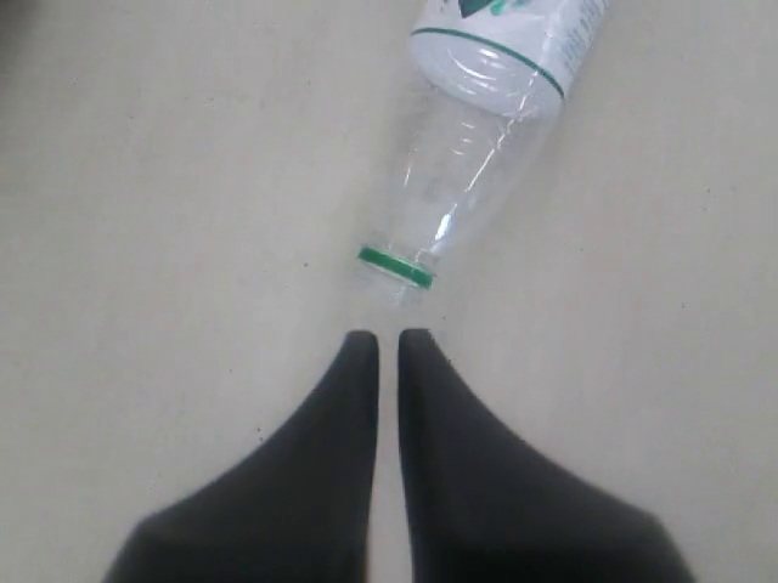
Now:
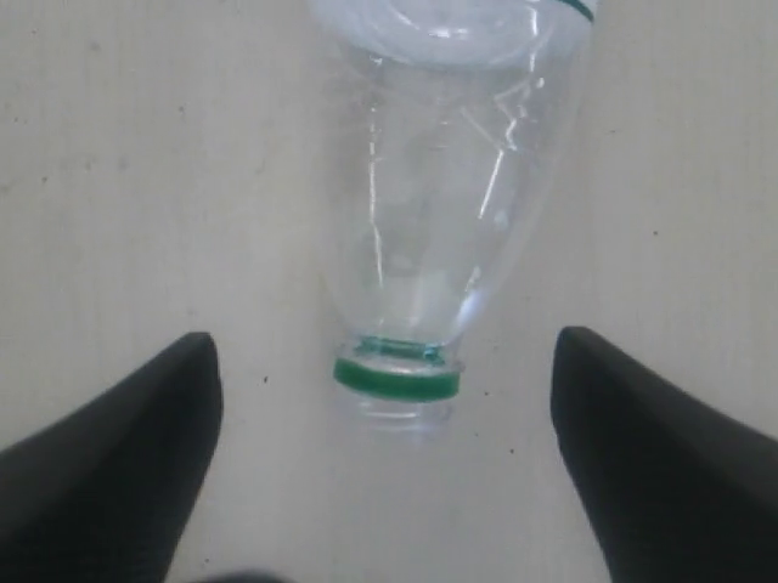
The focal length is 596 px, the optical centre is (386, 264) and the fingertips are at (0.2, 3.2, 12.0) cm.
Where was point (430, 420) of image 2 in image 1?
[408, 296]
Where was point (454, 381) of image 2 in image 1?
[428, 279]
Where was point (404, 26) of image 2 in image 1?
[458, 72]
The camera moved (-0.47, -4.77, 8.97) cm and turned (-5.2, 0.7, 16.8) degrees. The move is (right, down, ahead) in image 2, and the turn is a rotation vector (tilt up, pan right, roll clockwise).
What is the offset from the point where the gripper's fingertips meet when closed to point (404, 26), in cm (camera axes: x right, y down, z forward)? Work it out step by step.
Same point in image 1: (458, 72)
Lens distortion: small
With the camera's turn undone = (458, 72) rotated by (5.2, -0.7, -16.8) degrees = (385, -1)
Shift in y = -1 − 26 = -27 px
Pixels from centre = -1 − 264 = -265 px
Depth = (focal length × move down − pixels from centre × move ahead) / shift = (596 × (-4.77) − (-265) × 8.97) / (-27) = (-2842.92 − (-2377.05)) / (-27) = -465.87 / (-27) = 17.3 cm
Right of the camera = (x − centre x) × depth / focal length = (404 − 386) × 17.3 / 596 = 0.5 cm
Down from the camera = (y − centre y) × depth / focal length = (26 − 264) × 17.3 / 596 = -6.9 cm
From the fingertips = (right, down, depth) − fingertips = (0.5, -6.9, 17.3) − (0.2, 3.2, 12.0) = (0.3, -10.1, 5.3) cm
If I closed now, would that point be between the fingertips? no
